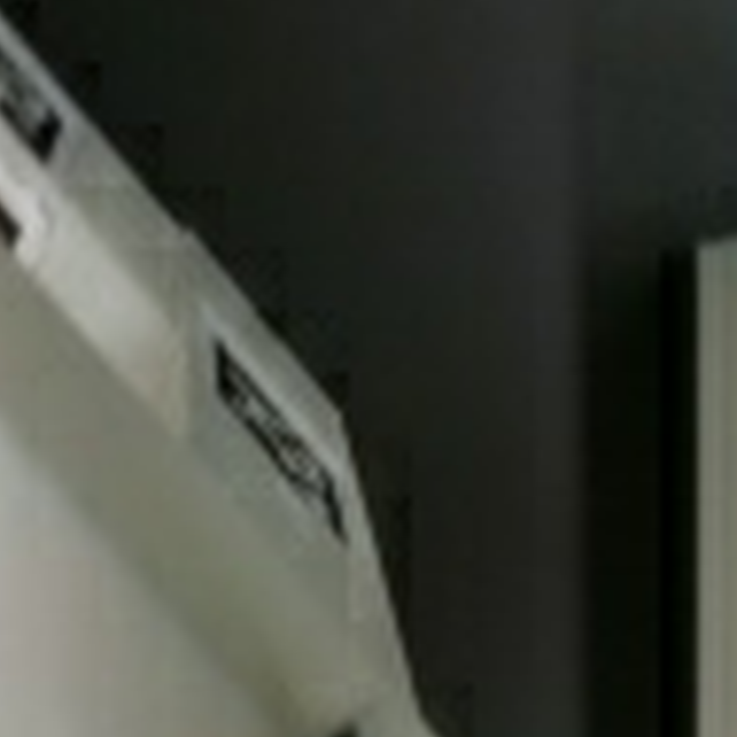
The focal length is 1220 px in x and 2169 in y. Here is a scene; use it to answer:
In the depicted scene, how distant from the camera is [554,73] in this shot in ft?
0.624

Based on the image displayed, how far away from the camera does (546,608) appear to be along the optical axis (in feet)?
0.663

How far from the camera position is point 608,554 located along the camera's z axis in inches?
7.96

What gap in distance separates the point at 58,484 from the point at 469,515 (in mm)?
115

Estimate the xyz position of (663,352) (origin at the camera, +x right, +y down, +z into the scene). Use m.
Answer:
(0.046, -0.001, 0.198)

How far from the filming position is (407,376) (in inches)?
7.63

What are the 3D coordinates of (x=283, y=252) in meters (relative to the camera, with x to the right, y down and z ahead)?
(-0.013, -0.010, 0.189)

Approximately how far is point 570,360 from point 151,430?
9.8cm

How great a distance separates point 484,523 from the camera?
199mm

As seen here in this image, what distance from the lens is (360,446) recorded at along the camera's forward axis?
19.4 cm

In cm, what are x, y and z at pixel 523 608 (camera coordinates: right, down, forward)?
(2.5, 2.2, 20.2)

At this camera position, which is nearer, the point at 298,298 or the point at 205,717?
the point at 205,717

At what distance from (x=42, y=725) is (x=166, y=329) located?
6.4 centimetres

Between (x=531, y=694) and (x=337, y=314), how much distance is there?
0.049m

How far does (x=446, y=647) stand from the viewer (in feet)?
0.660

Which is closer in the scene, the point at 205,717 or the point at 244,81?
the point at 205,717

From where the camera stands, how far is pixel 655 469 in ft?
0.659

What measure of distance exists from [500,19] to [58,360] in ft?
0.325

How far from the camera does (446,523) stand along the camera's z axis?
19.8 cm

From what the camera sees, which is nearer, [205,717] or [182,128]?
[205,717]
